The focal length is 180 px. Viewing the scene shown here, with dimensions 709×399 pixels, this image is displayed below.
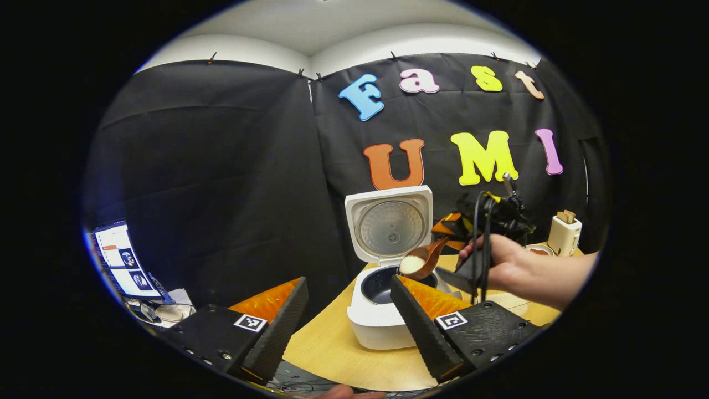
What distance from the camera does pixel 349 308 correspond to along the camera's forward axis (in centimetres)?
29.0

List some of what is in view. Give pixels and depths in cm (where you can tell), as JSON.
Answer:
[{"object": "rice cooker", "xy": [382, 321], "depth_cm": 24.6}, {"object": "wooden table", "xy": [332, 349]}]

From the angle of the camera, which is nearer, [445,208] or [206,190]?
[206,190]

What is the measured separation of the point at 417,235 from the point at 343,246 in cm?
62.6

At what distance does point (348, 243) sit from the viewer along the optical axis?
0.985 m

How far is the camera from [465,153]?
0.682 metres

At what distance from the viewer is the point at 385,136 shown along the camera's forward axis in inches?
33.16

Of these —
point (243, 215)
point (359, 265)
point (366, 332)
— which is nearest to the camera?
point (366, 332)

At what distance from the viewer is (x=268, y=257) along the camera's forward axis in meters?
0.694

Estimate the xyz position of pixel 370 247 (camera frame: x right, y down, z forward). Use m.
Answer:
(0.047, 0.150, 0.489)

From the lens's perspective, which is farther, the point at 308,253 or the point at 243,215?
the point at 308,253

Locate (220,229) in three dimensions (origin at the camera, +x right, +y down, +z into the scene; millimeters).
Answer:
(-529, 123, 547)

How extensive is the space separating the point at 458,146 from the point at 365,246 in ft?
2.203

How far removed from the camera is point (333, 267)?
943mm

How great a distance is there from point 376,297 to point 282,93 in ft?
3.691

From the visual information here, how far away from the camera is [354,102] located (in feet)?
2.836

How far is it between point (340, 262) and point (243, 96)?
3.741 feet

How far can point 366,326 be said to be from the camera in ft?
0.798
